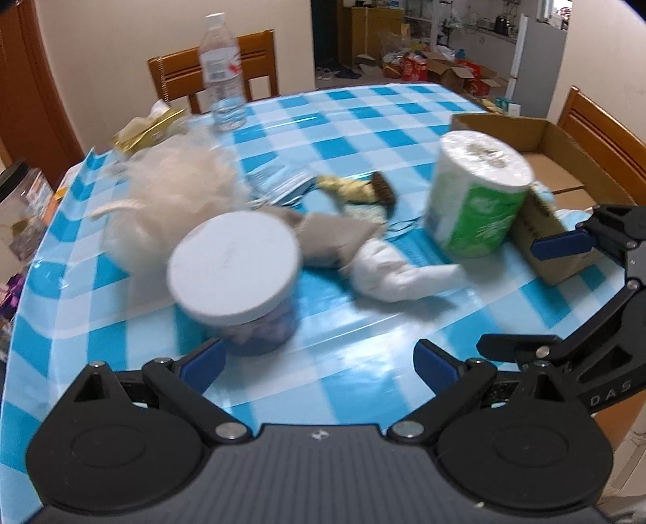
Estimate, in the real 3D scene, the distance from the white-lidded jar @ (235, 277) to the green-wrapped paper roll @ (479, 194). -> Roughly 21.2 centimeters.
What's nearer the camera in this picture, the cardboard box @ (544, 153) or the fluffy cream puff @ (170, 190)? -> The nearer one is the fluffy cream puff.
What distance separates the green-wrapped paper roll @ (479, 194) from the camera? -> 23.2 centimeters.
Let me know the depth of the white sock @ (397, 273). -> I'd estimate 24.9 centimeters.
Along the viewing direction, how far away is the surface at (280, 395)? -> About 21.7 centimeters from the camera.
